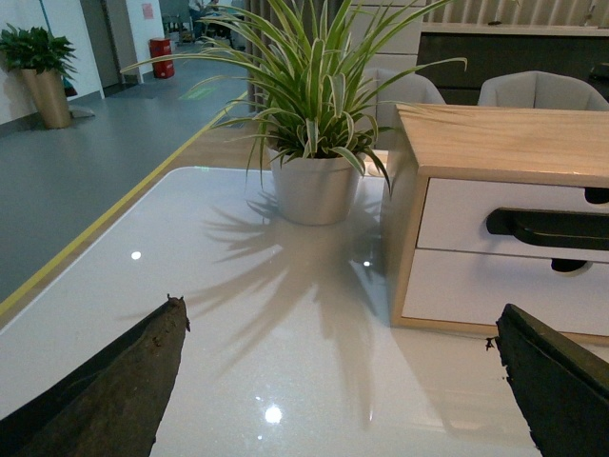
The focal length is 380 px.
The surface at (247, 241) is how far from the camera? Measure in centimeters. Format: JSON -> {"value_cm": 63.1}
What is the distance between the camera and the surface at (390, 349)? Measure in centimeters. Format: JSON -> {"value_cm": 43.7}
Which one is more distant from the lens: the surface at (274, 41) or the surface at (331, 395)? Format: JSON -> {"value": "surface at (274, 41)"}
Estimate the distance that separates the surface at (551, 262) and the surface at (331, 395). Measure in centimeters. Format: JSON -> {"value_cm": 26.5}
